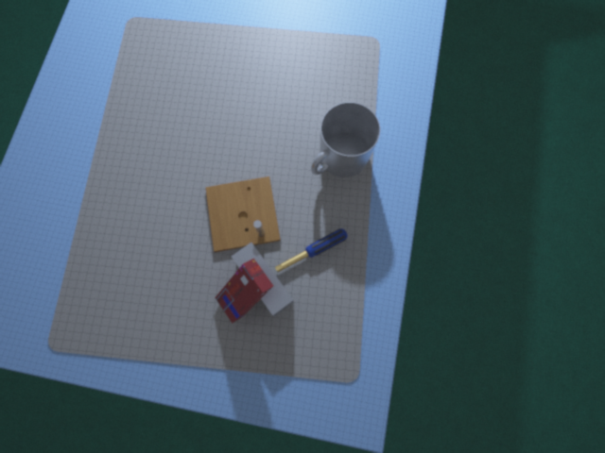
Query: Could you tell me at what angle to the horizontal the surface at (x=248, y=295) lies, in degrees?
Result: 51°
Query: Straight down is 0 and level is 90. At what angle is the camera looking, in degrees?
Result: 14°
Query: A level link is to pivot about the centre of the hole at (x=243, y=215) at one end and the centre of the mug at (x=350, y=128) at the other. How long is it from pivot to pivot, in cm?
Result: 18.7 cm
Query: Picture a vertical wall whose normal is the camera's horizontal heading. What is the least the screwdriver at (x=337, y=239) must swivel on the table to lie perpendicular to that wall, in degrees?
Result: 62°
